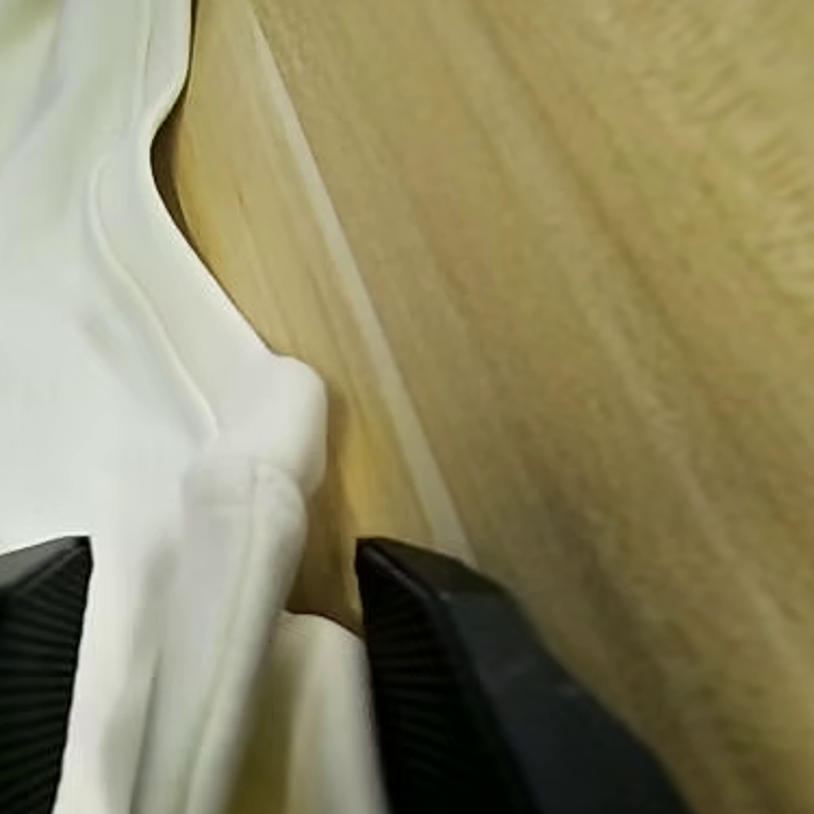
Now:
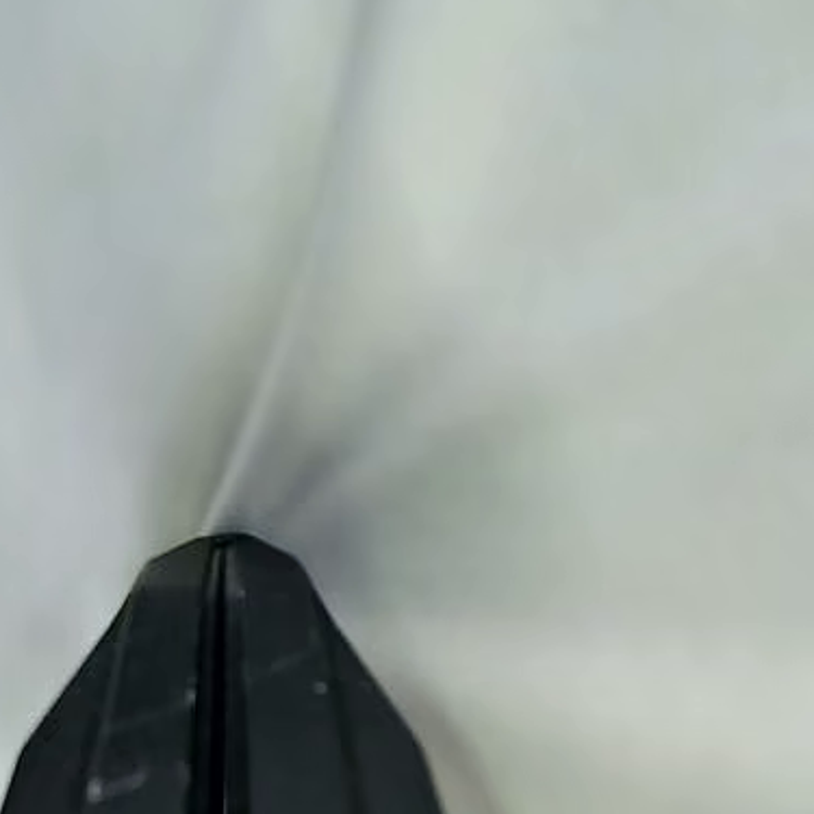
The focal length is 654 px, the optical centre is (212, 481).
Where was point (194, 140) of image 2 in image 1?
[47, 452]
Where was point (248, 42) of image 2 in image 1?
[66, 416]
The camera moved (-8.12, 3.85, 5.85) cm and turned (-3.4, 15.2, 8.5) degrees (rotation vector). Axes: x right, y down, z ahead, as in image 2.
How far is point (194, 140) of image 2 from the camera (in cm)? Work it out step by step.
In image 1: (47, 452)
Lens distortion: small
Without the rotation = (47, 452) rotated by (3.4, -15.2, -8.5) degrees = (-162, 449)
Disparity in x = -162 − 194 = -356 px
Pixels from centre = -162 − 212 = -374 px
Depth = (focal length × move right − pixels from centre × move ahead) ÷ disparity = (654 × (-8.12) − (-374) × 5.85) ÷ (-356) = (-5310.48 − (-2187.9)) ÷ (-356) = -3122.58 ÷ (-356) = 8.8 cm
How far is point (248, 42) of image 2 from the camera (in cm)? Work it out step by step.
In image 1: (66, 416)
Lens distortion: small
Without the rotation = (66, 416) rotated by (3.4, -15.2, -8.5) degrees = (-146, 406)
Disparity in x = -146 − 248 = -394 px
Pixels from centre = -146 − 212 = -358 px
Depth = (focal length × move right − pixels from centre × move ahead) ÷ disparity = (654 × (-8.12) − (-358) × 5.85) ÷ (-394) = (-5310.48 − (-2094.3)) ÷ (-394) = -3216.18 ÷ (-394) = 8.2 cm
